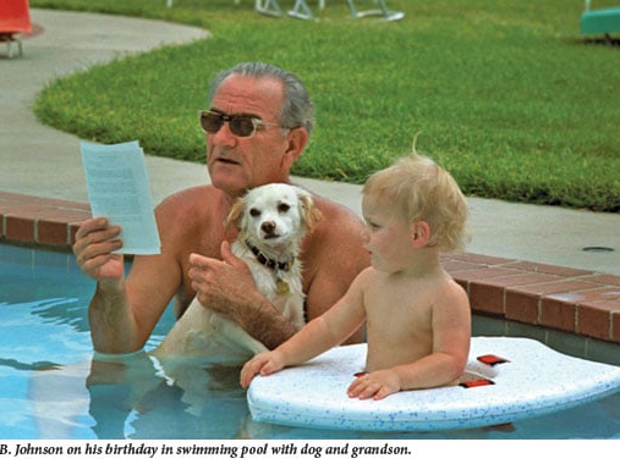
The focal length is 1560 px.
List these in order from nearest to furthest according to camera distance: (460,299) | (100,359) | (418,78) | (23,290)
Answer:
1. (460,299)
2. (100,359)
3. (23,290)
4. (418,78)

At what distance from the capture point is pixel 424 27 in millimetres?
18140

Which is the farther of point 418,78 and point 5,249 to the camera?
point 418,78

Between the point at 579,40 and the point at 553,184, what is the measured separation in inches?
374

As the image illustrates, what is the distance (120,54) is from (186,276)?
9965 mm

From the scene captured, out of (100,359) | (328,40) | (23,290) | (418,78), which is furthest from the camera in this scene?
(328,40)

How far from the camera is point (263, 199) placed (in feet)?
15.2

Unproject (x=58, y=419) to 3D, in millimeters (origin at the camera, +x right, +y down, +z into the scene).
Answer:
(-796, 594, 4929)

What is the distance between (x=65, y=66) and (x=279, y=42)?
103 inches

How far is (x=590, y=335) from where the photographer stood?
5.32 meters

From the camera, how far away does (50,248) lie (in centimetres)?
702

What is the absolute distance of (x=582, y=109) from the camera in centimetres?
1155

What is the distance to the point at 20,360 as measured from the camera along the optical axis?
18.9ft

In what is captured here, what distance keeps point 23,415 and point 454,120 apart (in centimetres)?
629

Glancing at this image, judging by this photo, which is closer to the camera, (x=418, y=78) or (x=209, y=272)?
(x=209, y=272)

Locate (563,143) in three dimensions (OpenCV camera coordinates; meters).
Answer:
(1.58, -0.55, 9.79)

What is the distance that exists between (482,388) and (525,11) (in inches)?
679

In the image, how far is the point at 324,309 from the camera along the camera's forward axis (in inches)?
195

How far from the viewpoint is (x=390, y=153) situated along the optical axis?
30.0ft

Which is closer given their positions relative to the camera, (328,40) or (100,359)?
(100,359)

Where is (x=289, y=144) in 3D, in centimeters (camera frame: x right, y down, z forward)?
(-6, -27, 484)

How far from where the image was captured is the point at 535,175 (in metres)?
8.33

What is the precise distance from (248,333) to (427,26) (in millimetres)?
13842
